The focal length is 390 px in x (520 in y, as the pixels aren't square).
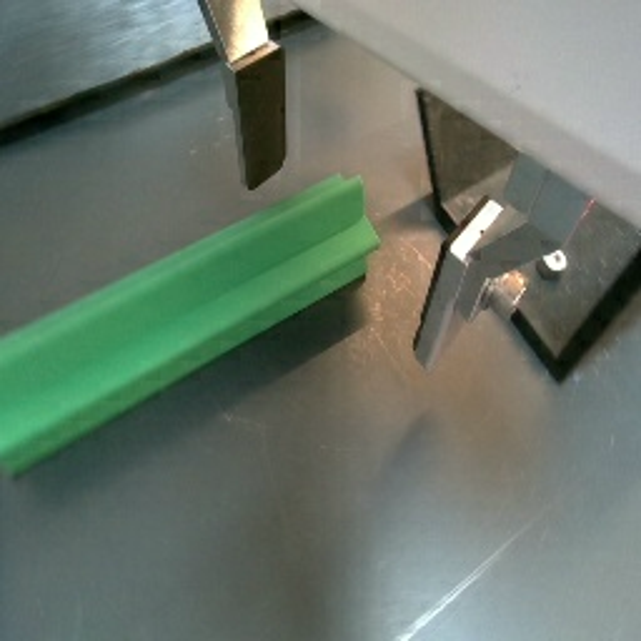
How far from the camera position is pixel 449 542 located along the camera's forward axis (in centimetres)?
12.9

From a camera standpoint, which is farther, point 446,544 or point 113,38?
point 113,38

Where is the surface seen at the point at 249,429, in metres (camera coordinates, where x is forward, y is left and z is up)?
(0.146, 0.024, -0.030)

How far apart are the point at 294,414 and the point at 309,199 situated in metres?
0.061

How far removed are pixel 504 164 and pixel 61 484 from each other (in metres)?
0.218

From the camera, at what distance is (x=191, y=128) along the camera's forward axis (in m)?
0.220

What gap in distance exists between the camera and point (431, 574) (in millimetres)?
125

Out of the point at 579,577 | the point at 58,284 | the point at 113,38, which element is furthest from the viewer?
the point at 113,38

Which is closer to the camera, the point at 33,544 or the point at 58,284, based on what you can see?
the point at 33,544

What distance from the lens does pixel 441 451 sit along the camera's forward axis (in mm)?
142

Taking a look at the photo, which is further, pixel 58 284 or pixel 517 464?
pixel 58 284

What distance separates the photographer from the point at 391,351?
0.159 metres

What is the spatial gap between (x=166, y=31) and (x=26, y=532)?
20.9 cm

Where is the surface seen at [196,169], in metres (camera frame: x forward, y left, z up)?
(0.206, 0.061, 0.061)

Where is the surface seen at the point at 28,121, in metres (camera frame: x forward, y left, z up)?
(0.222, 0.162, 0.086)

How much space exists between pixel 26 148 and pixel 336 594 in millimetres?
233

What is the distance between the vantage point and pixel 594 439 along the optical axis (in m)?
0.143

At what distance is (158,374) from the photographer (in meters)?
0.141

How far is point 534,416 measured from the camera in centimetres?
14.7

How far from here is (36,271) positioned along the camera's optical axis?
0.584ft

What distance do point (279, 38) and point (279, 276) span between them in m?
0.171

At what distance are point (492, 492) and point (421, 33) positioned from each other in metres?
0.115

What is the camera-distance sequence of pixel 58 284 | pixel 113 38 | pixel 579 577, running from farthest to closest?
pixel 113 38, pixel 58 284, pixel 579 577
